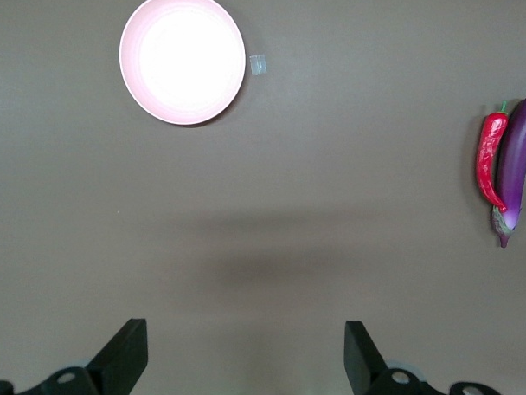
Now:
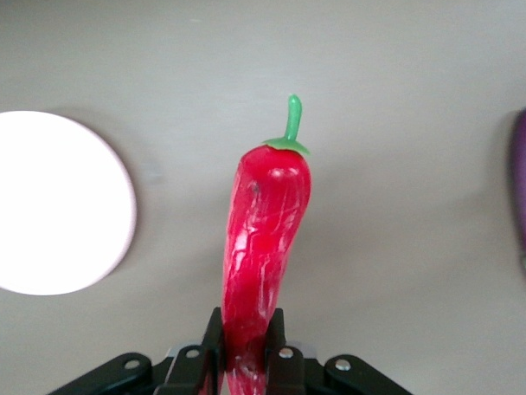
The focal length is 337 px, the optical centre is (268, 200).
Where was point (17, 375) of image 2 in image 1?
[120, 176]
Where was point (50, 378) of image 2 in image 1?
[141, 186]
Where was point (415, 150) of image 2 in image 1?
[440, 104]
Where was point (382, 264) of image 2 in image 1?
[392, 178]
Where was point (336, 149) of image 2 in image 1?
[387, 85]
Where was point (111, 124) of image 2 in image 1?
[243, 20]
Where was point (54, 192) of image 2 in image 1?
[190, 55]
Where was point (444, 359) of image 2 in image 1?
[413, 262]
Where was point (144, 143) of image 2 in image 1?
[261, 40]
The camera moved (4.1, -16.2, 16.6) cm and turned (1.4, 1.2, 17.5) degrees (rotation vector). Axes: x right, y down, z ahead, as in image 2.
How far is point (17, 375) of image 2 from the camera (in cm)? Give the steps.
Same point in image 1: (120, 176)
Lens distortion: small
Without the rotation = (120, 176) rotated by (-1.4, -1.2, -17.5) degrees = (112, 231)
Disparity in y = 231 − 375 = -144 px
Pixels from centre = 231 − 200 = 31 px
Depth = (focal length × move down − pixels from centre × move ahead) ÷ disparity = (337 × (-16.2) − 31 × 16.6) ÷ (-144) = (-5459.4 − 514.6) ÷ (-144) = -5974 ÷ (-144) = 41.5 cm
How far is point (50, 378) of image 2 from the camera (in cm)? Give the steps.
Same point in image 1: (141, 186)
Lens distortion: small
Without the rotation = (141, 186) rotated by (-1.4, -1.2, -17.5) degrees = (136, 234)
Disparity in y = 234 − 378 = -144 px
Pixels from centre = 234 − 200 = 34 px
Depth = (focal length × move down − pixels from centre × move ahead) ÷ disparity = (337 × (-16.2) − 34 × 16.6) ÷ (-144) = (-5459.4 − 564.4) ÷ (-144) = -6023.8 ÷ (-144) = 41.8 cm
